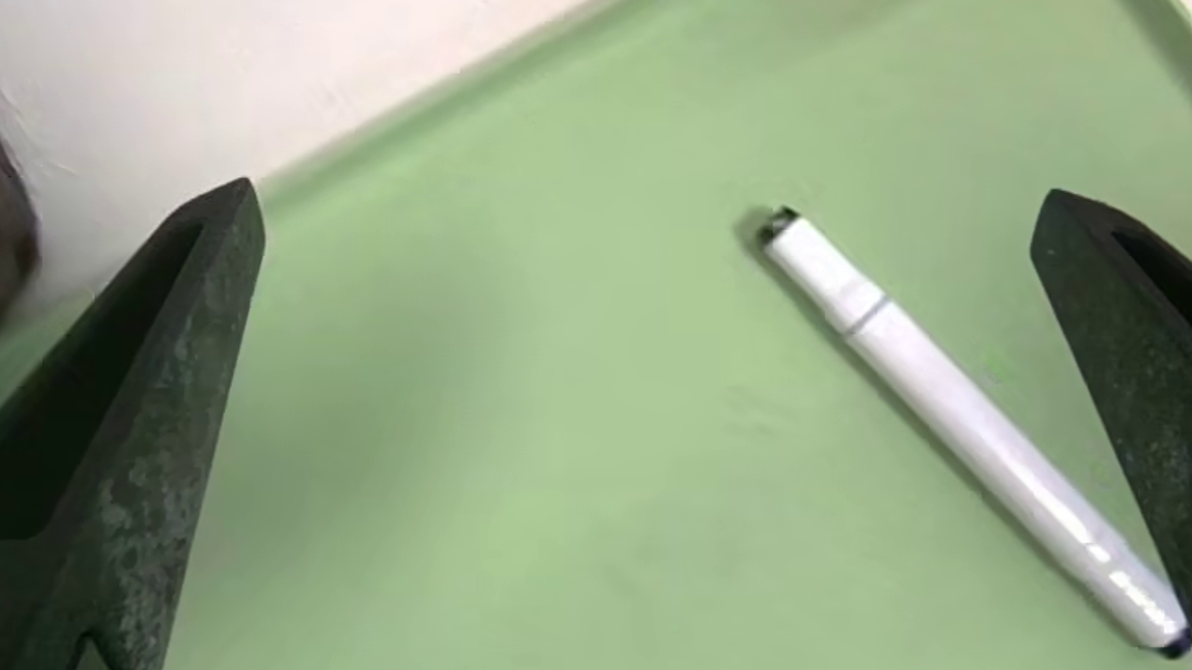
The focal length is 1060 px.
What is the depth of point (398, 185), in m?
0.299
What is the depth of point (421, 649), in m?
0.276
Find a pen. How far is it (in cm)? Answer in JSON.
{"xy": [956, 421], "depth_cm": 27.3}
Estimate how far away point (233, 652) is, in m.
0.275
